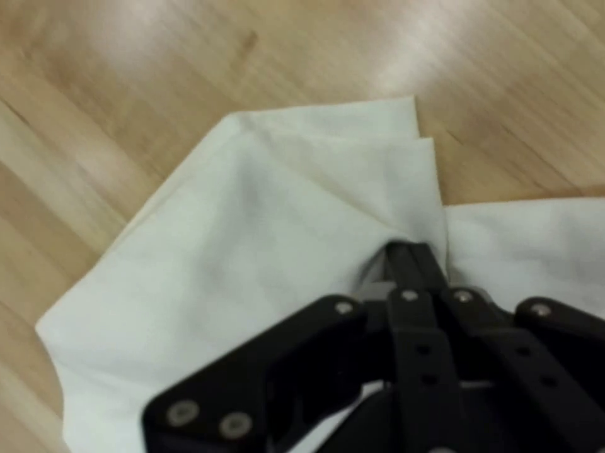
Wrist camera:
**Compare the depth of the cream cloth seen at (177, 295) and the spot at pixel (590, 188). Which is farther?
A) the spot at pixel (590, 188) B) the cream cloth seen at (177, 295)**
B) the cream cloth seen at (177, 295)

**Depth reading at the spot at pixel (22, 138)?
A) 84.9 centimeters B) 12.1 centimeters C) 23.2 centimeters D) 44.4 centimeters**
C) 23.2 centimeters

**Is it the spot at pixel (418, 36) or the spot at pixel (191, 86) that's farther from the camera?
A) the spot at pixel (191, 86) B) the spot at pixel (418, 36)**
A) the spot at pixel (191, 86)

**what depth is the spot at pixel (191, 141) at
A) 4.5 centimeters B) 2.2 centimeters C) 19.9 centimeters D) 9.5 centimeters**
C) 19.9 centimeters

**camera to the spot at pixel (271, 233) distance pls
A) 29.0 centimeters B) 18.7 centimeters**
B) 18.7 centimeters

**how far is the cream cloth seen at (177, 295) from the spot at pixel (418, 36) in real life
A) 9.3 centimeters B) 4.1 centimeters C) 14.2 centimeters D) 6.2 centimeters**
C) 14.2 centimeters

